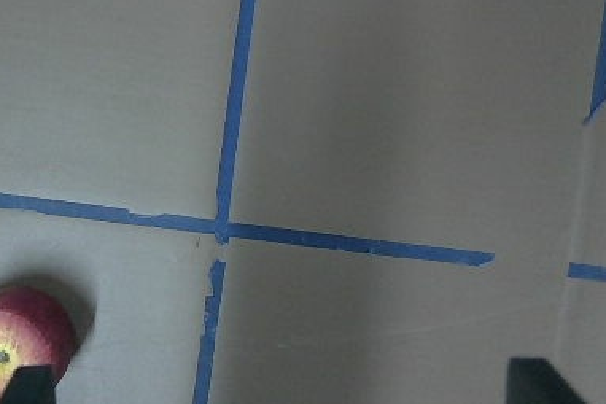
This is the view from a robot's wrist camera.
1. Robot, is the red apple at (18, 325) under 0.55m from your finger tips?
yep
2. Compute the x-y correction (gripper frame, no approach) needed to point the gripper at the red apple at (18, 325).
0.133m to the left, then 0.099m down
